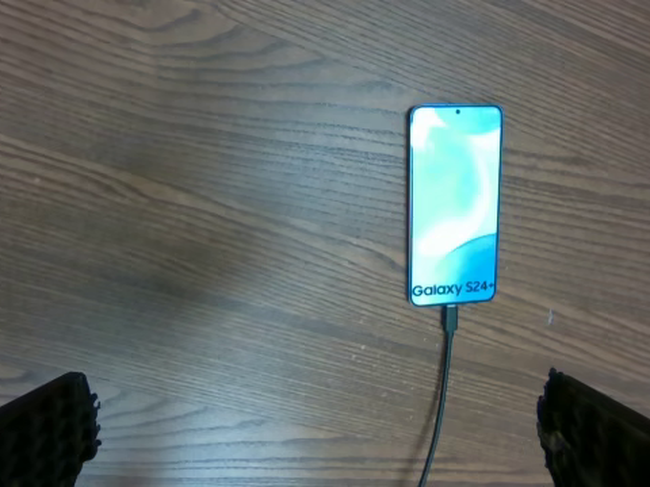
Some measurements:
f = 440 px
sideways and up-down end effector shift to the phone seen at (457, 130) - right 116 millimetres; up 3 millimetres
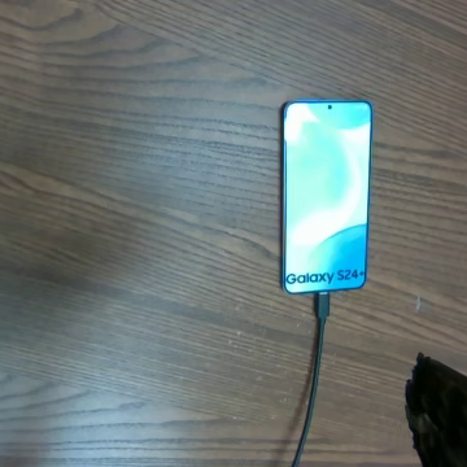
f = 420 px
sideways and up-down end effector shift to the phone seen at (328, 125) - right 116 millimetres; up 3 millimetres
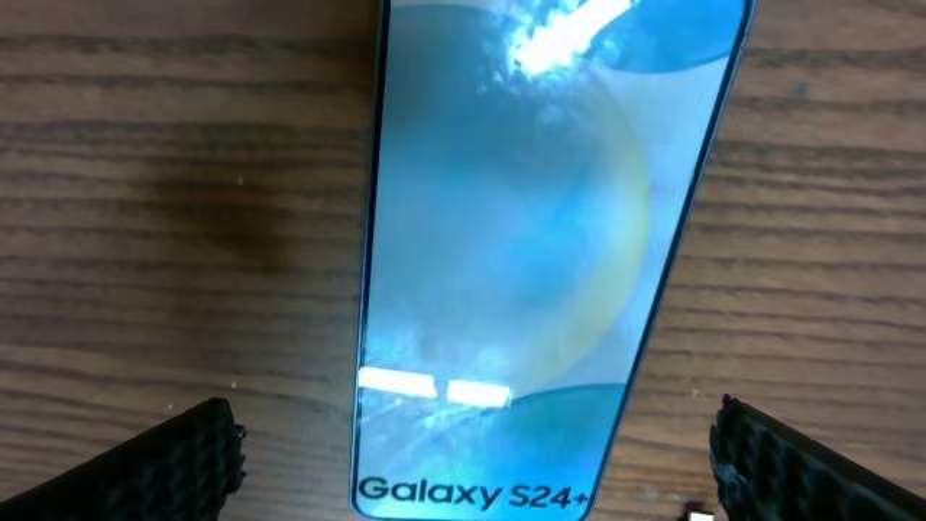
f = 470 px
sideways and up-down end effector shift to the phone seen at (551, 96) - right 19 millimetres; up 60 millimetres
